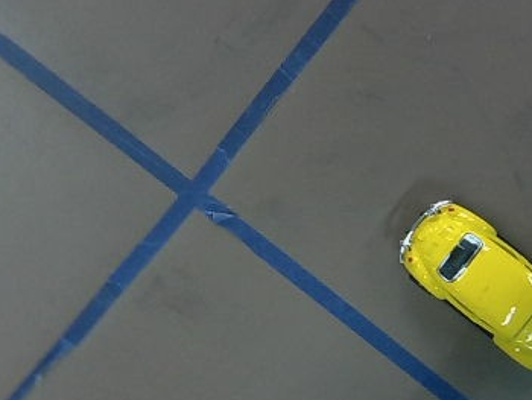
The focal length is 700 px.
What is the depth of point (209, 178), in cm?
36.1
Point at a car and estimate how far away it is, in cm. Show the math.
Position in the image: (456, 256)
Endpoints: (466, 317), (517, 252)
Size in the image = √((517 − 466)² + (317 − 252)²) = 83 px
Physical size ≈ 4.2 cm
Depth = focal length × physical size ÷ size in the image = 700 × 4.2 ÷ 83 = 35.4 cm
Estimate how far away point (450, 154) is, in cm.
37.2
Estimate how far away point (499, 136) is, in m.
0.37
